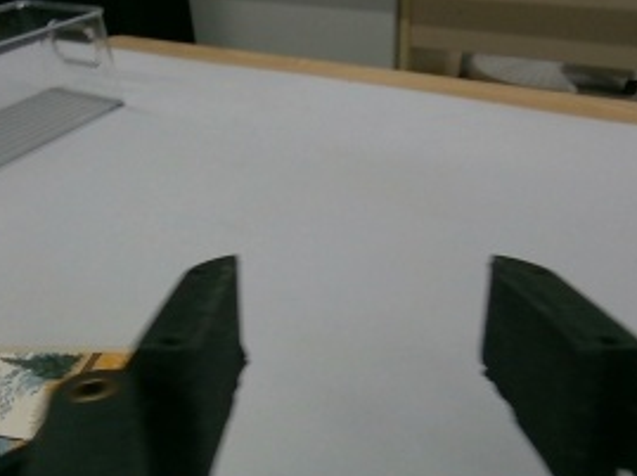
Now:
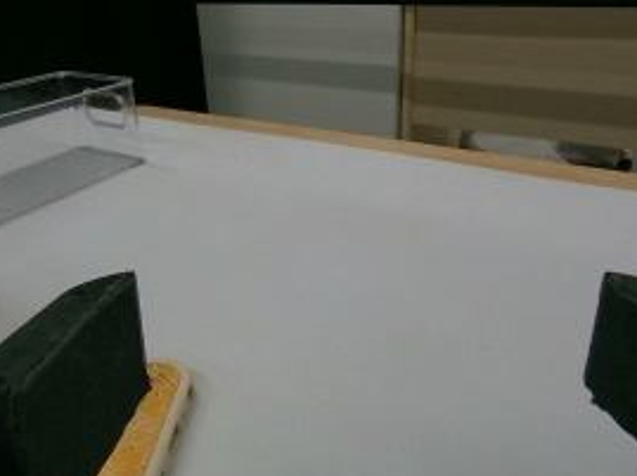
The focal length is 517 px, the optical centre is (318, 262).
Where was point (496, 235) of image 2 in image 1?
[511, 183]
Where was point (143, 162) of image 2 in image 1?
[122, 105]
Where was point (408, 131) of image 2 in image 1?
[406, 58]
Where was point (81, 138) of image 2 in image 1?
[52, 78]
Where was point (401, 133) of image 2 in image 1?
[399, 61]
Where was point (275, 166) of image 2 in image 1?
[268, 106]
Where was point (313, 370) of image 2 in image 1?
[317, 346]
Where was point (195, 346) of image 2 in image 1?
hidden
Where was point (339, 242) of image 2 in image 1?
[341, 194]
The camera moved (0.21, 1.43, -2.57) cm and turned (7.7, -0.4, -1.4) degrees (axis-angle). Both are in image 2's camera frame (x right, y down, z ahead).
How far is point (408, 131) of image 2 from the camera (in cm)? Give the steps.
In image 1: (406, 58)
Lens distortion: small
Without the rotation = (406, 58) rotated by (-7.7, 0.4, 1.4) degrees = (410, 137)
Parallax in y = 137 - 131 = 6 px, too small to triangulate
Depth ~ 157.1 cm
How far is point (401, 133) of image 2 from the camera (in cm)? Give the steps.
In image 1: (399, 61)
Lens distortion: small
Without the rotation = (399, 61) rotated by (-7.7, 0.4, 1.4) degrees = (403, 139)
Parallax in y = 139 - 133 = 6 px, too small to triangulate
Depth ~ 158.0 cm
